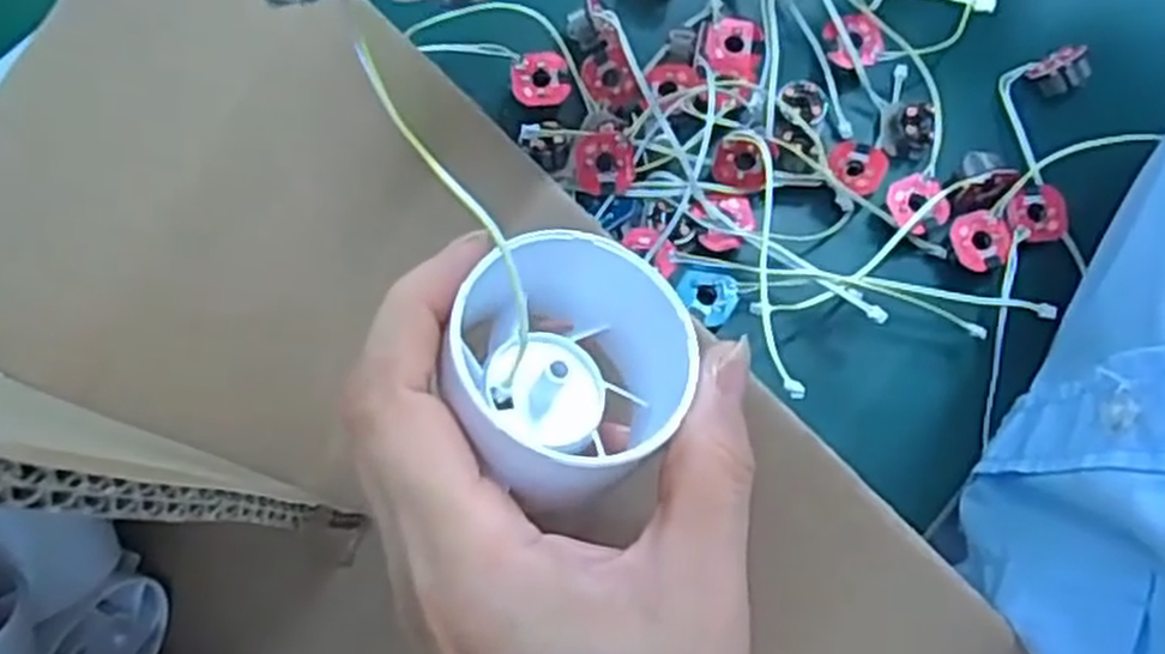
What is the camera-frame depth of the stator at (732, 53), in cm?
33.3
